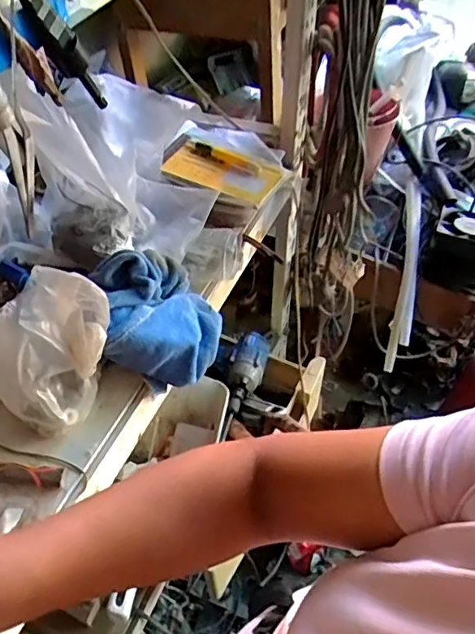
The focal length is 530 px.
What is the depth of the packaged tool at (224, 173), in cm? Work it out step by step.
Opposite edges: (169, 152), (276, 190)
Real size across the line of sight ≈ 15.5 cm
Size in pixels = √((276 - 169)² + (190 - 152)²) = 114 px
Depth = focal length × real size / size in pixels = 530 × 15.5 / 114 = 72.1 cm
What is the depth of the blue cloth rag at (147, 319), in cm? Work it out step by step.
Opposite edges: (154, 251), (155, 385)
Real size across the line of sight ≈ 14.8 cm
Size in pixels = √((155 - 154)² + (385 - 251)²) = 134 px
Depth = focal length × real size / size in pixels = 530 × 14.8 / 134 = 58.5 cm
